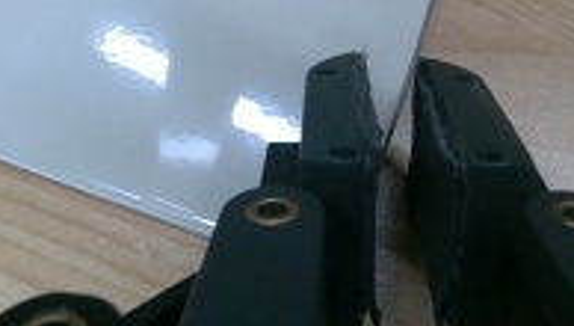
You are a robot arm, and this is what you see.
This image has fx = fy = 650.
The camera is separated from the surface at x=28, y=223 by 112 millimetres.
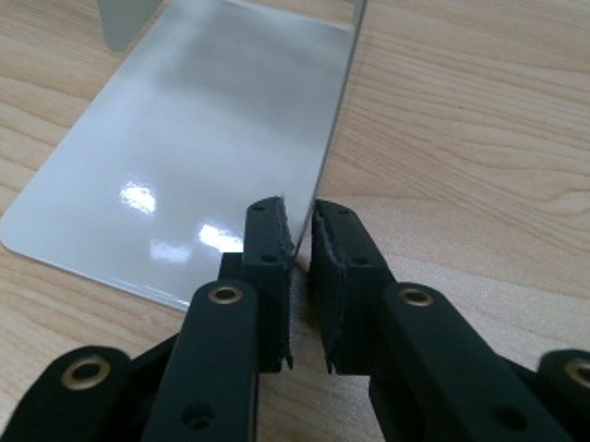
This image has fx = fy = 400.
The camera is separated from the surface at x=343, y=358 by 78 millimetres.
